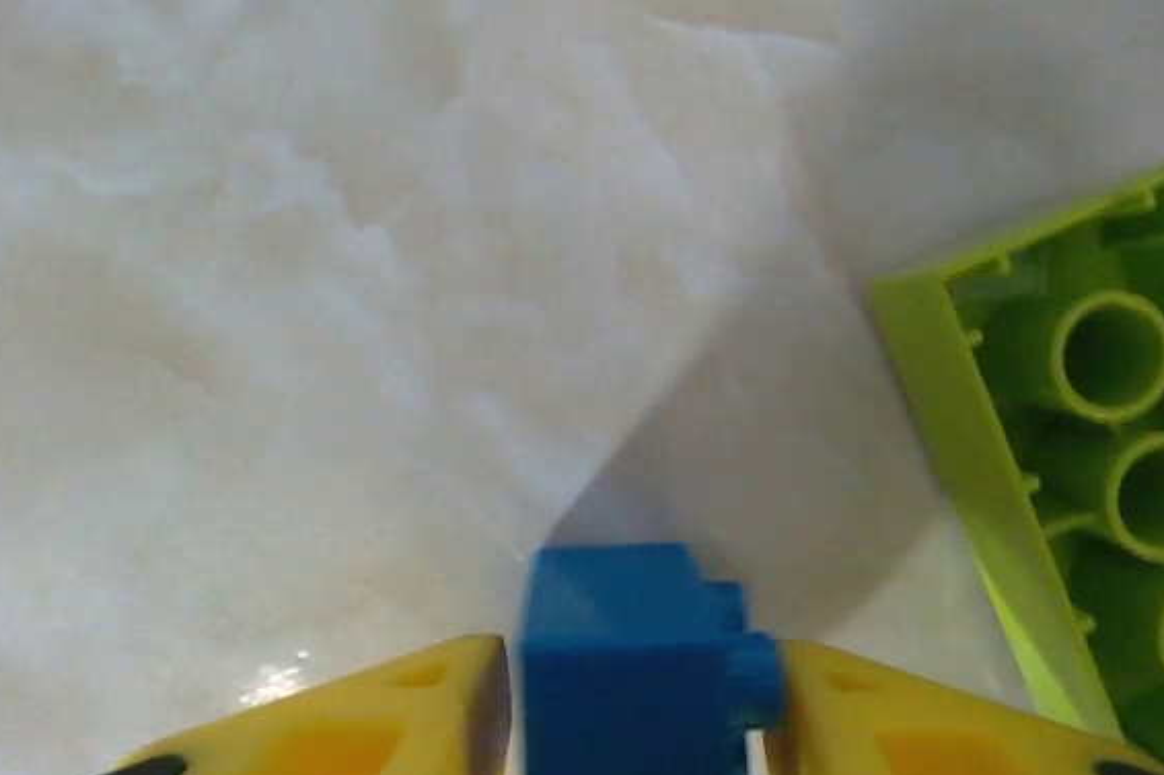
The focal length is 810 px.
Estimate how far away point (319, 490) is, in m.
0.100
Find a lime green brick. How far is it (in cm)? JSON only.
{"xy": [1107, 480], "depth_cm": 8.3}
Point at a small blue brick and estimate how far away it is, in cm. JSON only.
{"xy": [636, 706], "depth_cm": 7.3}
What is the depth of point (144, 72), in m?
0.095
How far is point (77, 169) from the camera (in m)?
0.096
